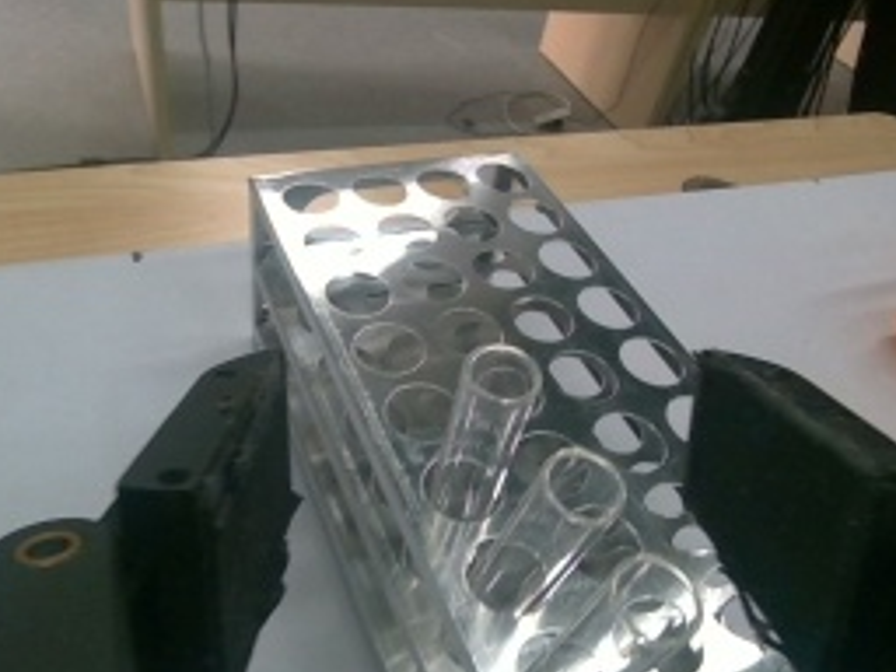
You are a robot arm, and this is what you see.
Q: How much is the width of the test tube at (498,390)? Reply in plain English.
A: To fit around the test tube at (498,390), the fingers should spread 1.7 centimetres.
